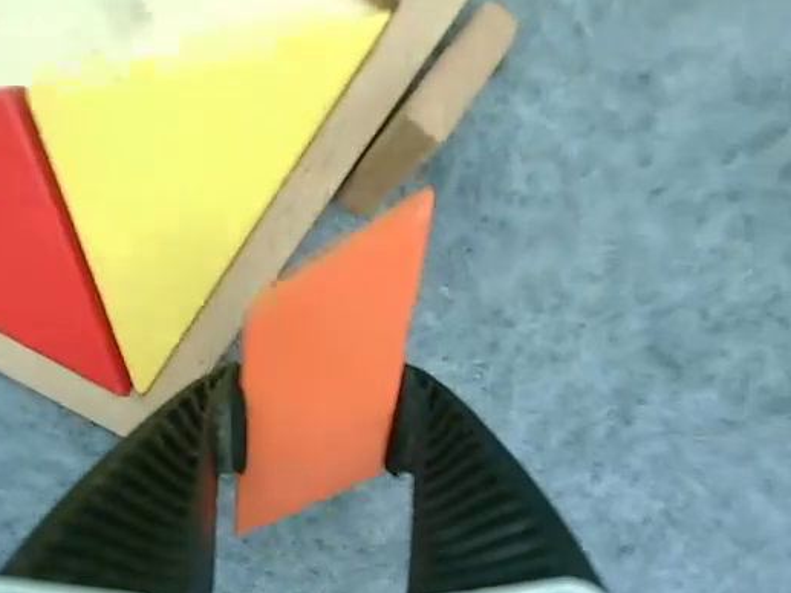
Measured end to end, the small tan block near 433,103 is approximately 2 in.
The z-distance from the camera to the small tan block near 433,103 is 5 in.
